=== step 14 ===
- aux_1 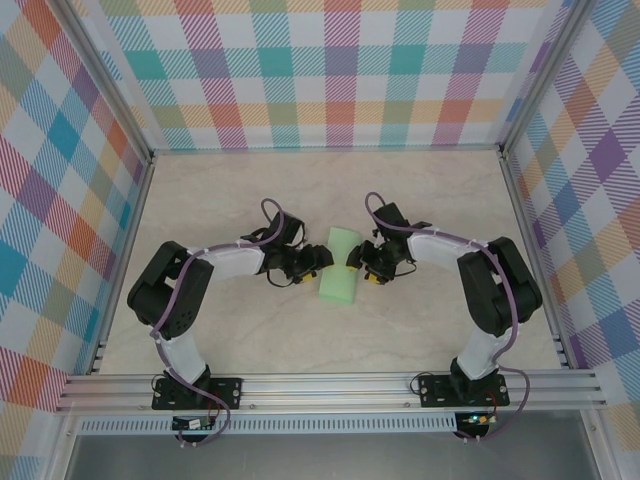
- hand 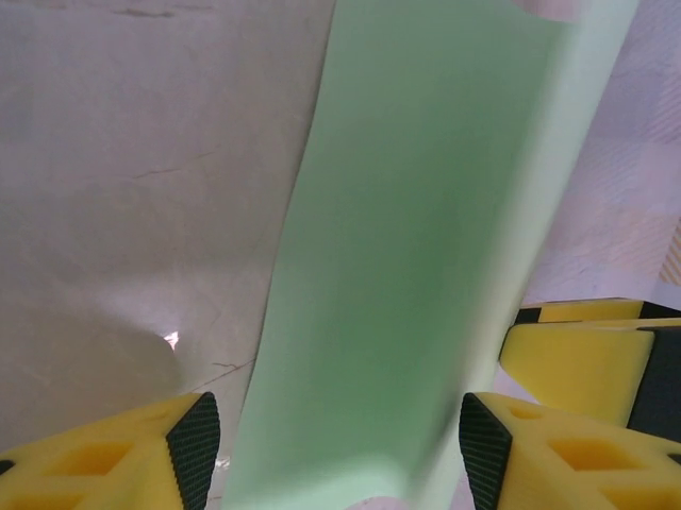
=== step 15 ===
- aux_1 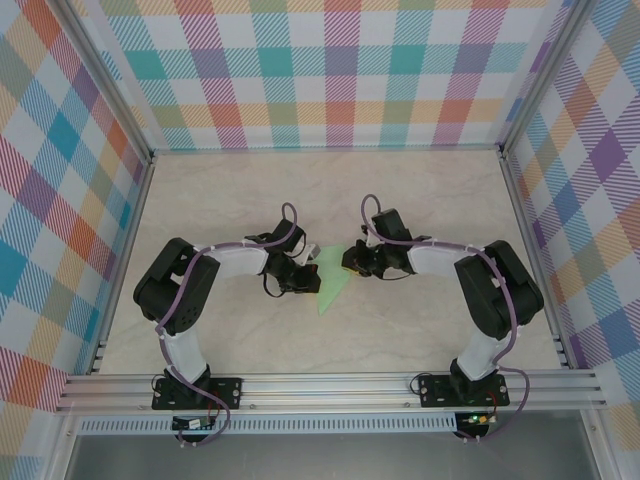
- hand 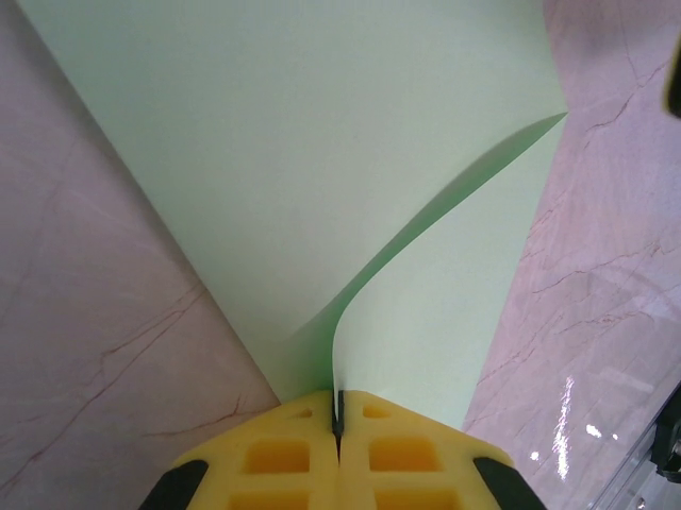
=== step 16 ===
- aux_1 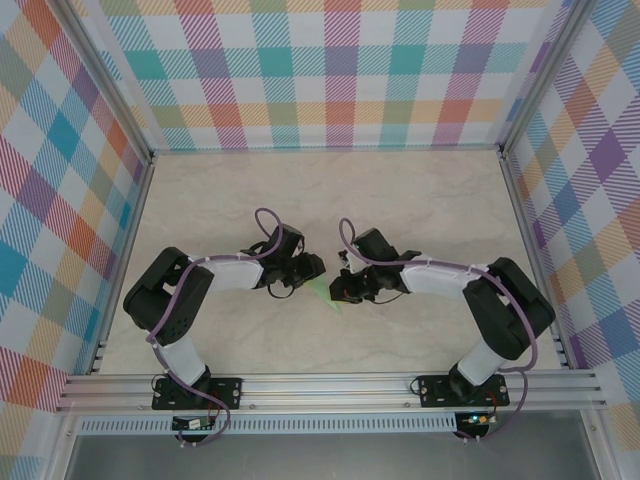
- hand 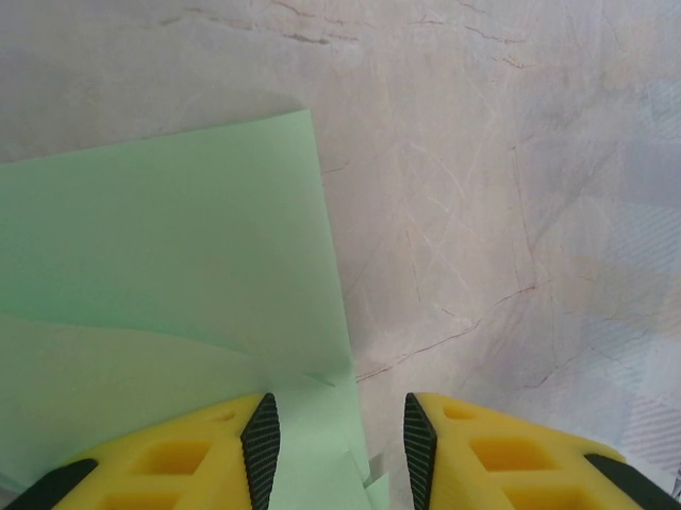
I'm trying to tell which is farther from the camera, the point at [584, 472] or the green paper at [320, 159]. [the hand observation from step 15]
the point at [584, 472]

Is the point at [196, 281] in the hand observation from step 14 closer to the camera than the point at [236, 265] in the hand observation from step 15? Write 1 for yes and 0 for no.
0

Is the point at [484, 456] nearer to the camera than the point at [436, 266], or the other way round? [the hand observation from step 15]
the point at [484, 456]

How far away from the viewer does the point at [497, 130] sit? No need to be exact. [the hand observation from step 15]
~102 mm

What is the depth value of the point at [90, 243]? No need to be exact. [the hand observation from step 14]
~76 mm

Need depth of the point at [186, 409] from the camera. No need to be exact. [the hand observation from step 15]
~73 mm

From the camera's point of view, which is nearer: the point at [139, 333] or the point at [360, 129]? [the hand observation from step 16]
the point at [139, 333]

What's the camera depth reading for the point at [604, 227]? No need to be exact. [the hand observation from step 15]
~154 mm

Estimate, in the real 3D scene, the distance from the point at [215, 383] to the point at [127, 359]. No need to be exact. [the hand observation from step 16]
~19 mm

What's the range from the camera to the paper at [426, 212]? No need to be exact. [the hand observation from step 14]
~137 mm

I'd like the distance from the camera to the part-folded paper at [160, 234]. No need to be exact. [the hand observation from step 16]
~71 mm

